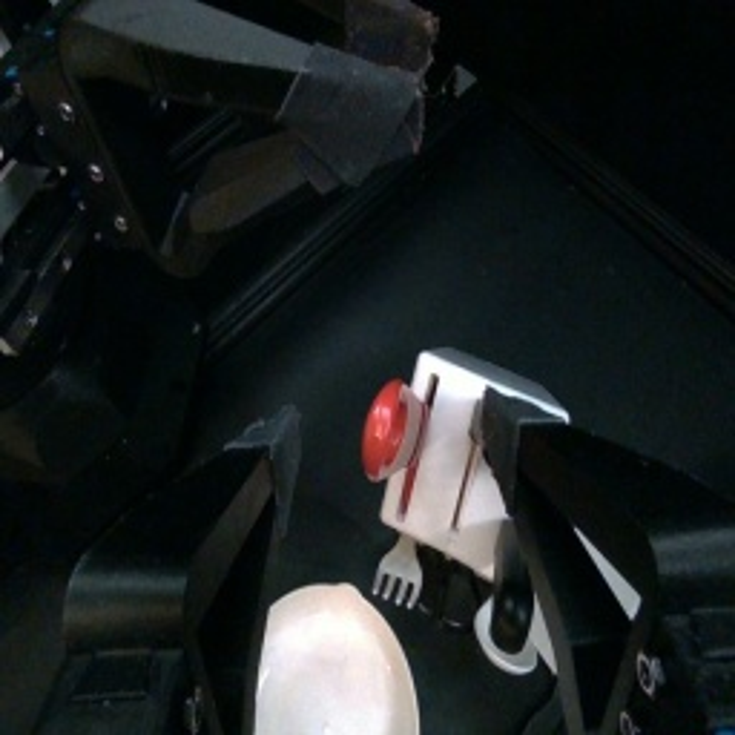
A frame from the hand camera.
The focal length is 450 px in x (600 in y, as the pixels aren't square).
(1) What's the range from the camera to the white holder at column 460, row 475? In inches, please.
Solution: About 7.8 inches.
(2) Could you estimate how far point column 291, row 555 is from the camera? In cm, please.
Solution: About 30.3 centimetres.
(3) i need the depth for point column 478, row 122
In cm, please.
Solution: About 43.2 centimetres.
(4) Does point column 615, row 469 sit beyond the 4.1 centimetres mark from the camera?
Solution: Yes.
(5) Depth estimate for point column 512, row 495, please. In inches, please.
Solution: About 4.9 inches.
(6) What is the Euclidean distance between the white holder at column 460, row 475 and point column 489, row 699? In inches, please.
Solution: About 5.3 inches.
